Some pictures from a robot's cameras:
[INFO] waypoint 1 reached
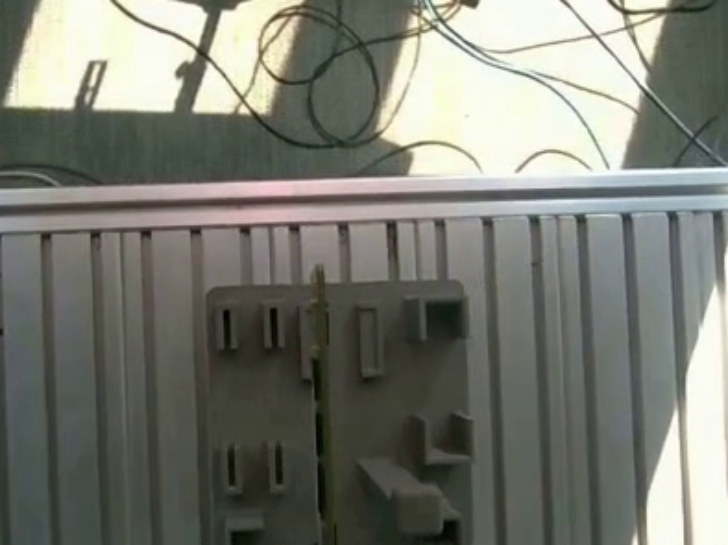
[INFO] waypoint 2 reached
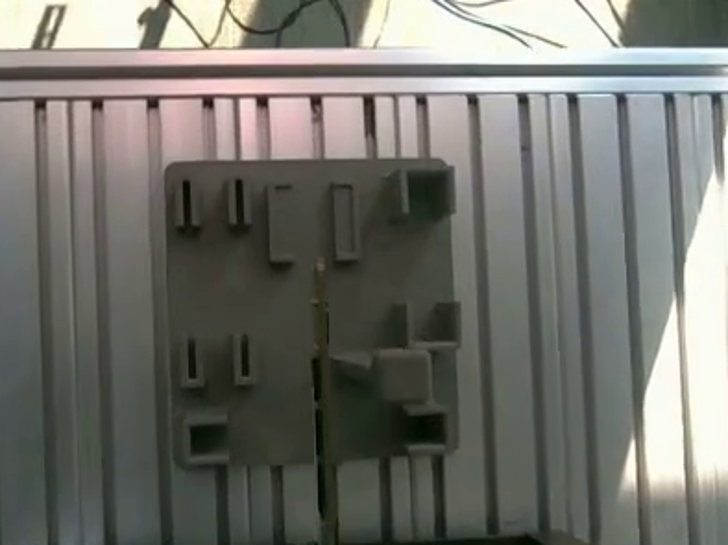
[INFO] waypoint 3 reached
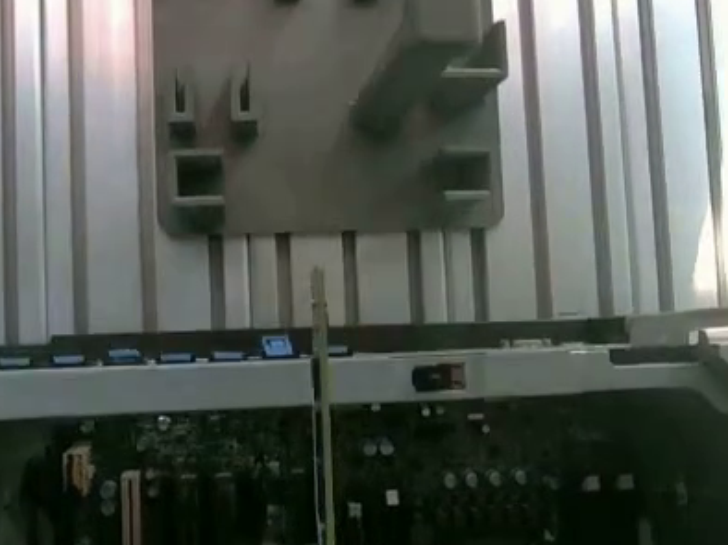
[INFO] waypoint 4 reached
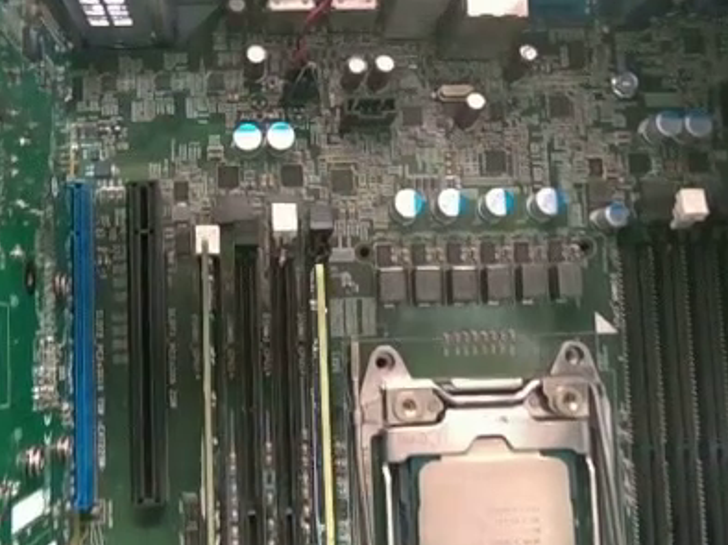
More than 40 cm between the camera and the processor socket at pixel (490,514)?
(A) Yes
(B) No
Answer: (B) No
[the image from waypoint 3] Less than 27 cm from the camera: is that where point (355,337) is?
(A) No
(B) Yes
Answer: (A) No
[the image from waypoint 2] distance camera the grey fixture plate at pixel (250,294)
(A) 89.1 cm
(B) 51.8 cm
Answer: (B) 51.8 cm
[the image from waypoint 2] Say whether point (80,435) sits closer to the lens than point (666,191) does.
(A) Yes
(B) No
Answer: (A) Yes
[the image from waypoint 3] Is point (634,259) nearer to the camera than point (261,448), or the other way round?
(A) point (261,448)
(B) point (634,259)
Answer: (A) point (261,448)
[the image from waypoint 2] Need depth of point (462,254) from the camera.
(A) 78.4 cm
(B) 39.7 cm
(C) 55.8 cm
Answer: (C) 55.8 cm
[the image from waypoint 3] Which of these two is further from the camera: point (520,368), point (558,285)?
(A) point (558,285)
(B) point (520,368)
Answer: (A) point (558,285)
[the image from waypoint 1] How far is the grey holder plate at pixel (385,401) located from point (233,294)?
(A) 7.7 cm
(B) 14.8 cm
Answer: (B) 14.8 cm
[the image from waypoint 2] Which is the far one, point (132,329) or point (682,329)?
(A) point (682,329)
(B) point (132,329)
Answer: (A) point (682,329)
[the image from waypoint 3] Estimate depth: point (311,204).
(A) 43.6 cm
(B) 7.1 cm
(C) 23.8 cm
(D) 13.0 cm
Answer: (A) 43.6 cm
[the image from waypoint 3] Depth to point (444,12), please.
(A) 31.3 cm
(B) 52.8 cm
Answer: (A) 31.3 cm
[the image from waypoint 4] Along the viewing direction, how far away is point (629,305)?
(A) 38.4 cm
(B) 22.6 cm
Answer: (B) 22.6 cm
